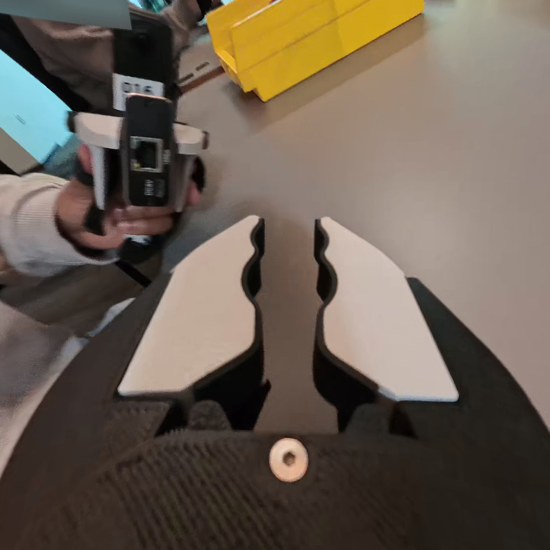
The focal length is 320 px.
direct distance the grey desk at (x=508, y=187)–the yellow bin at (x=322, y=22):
34 centimeters
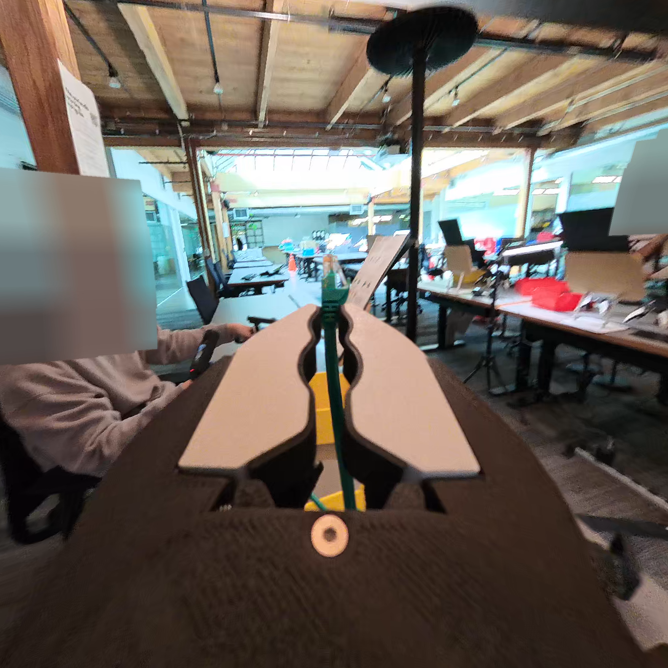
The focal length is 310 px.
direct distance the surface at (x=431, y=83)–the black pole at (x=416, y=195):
458 centimeters
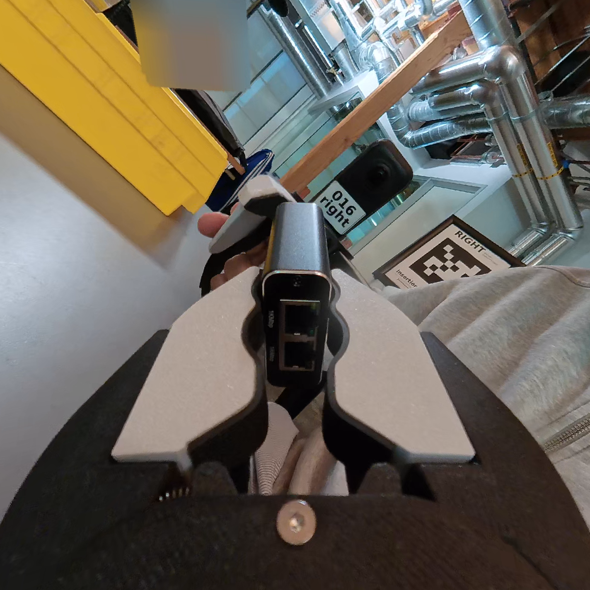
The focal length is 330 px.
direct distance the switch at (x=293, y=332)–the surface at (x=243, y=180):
201 centimeters
